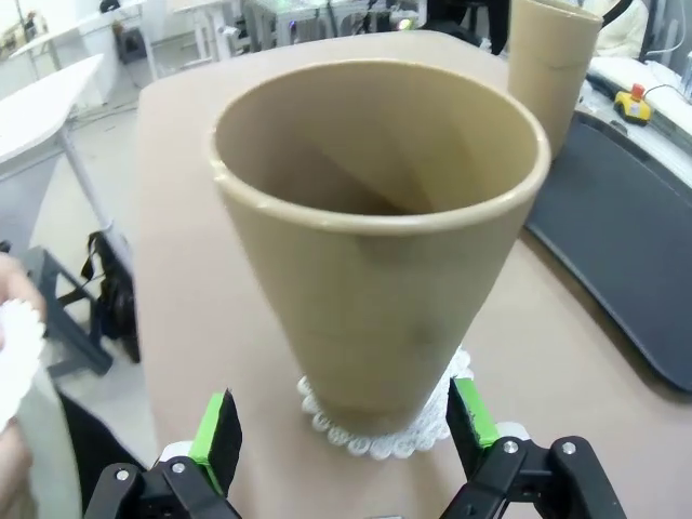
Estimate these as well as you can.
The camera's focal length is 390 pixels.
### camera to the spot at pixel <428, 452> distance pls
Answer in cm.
18.1

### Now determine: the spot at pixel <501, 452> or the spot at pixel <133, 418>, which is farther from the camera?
spot at pixel <133, 418>

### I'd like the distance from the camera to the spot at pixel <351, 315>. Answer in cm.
8.9

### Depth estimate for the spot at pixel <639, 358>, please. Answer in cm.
20.4

